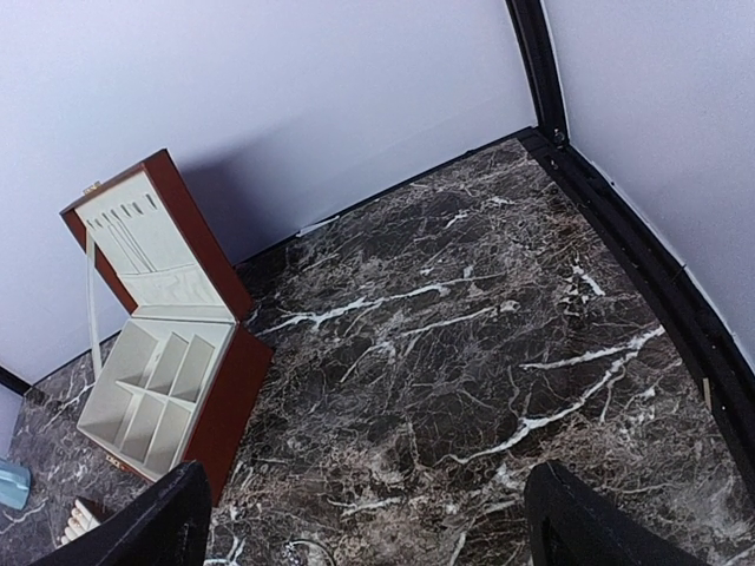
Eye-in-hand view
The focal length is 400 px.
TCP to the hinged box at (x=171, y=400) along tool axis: 228 mm
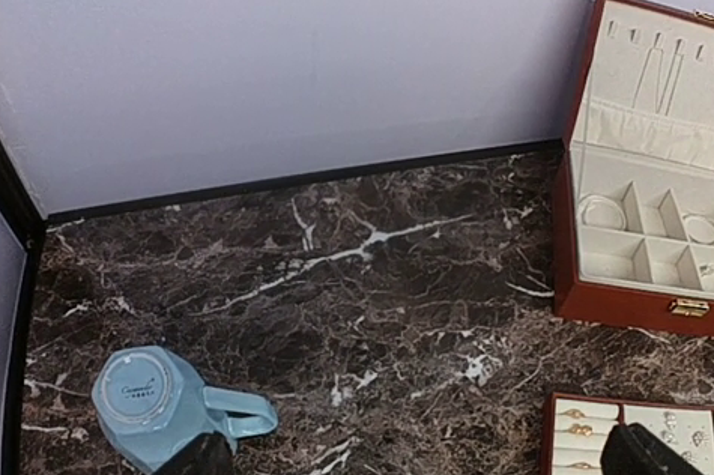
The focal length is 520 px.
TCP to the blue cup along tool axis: 122 mm
